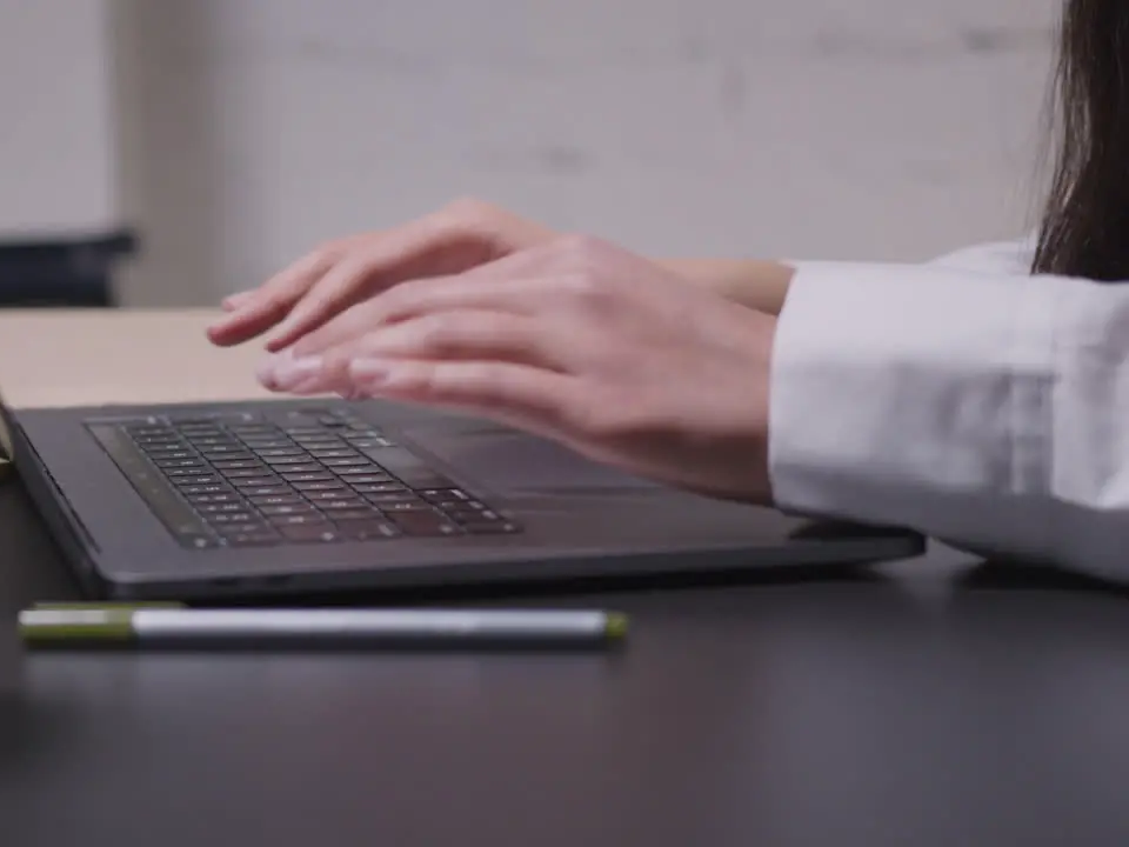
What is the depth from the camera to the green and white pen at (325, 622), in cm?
82.8
